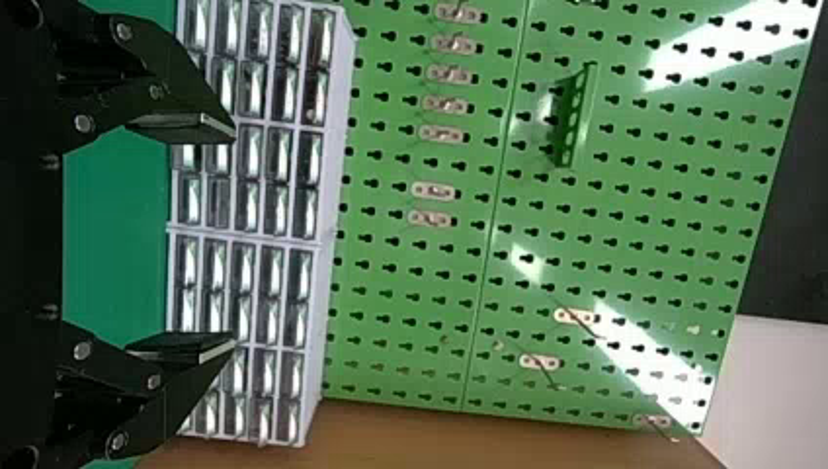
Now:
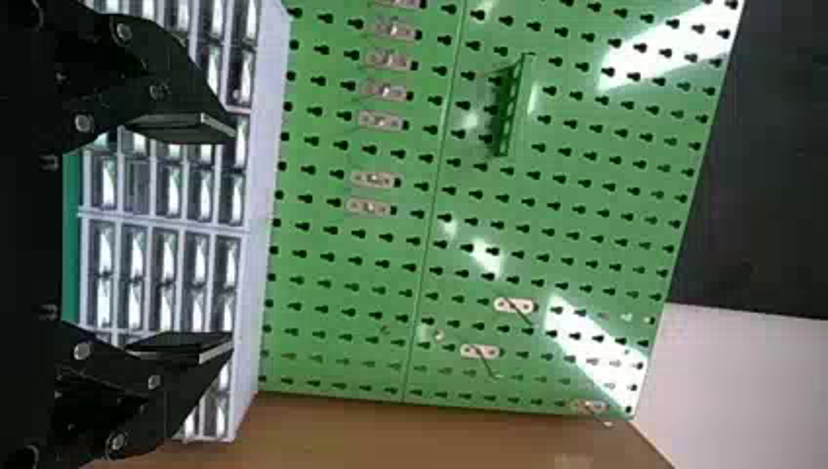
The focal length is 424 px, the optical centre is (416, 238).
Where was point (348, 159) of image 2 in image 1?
[410, 172]
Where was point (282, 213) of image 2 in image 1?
[345, 226]
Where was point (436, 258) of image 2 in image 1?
[496, 269]
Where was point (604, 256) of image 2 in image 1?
[668, 267]
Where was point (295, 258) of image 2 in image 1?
[358, 269]
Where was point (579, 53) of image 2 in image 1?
[642, 60]
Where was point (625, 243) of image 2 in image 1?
[692, 253]
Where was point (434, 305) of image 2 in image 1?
[494, 316]
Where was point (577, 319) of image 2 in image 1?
[640, 331]
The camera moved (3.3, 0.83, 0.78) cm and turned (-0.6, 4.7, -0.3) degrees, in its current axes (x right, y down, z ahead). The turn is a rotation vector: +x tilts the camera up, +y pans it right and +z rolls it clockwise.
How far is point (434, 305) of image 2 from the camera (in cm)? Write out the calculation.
In image 1: (494, 316)
Lens distortion: small
Without the rotation = (494, 316) rotated by (0.6, -4.7, 0.3) degrees = (458, 311)
Shift in x = 458 − 434 = 24 px
Pixels from centre = 458 − 416 = 42 px
Depth = (focal length × move right − pixels from centre × move ahead) ÷ shift = (424 × 3.3 − 42 × 0.78) ÷ 24 = (1399.2 − 32.76) ÷ 24 = 1366.44 ÷ 24 = 56.9 cm
